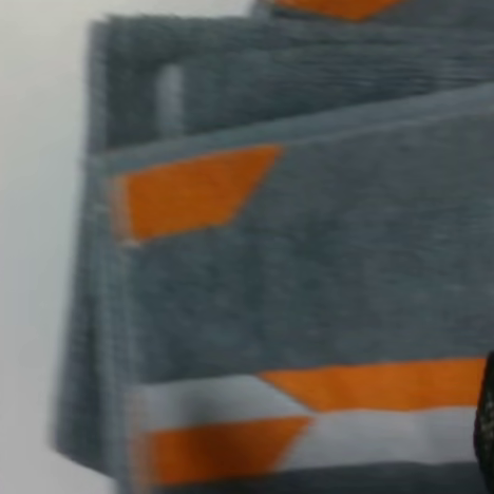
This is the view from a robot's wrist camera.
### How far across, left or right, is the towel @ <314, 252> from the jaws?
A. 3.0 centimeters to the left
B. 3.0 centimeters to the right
B.

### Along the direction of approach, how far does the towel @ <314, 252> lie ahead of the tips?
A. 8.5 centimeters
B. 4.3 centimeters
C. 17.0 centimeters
A.

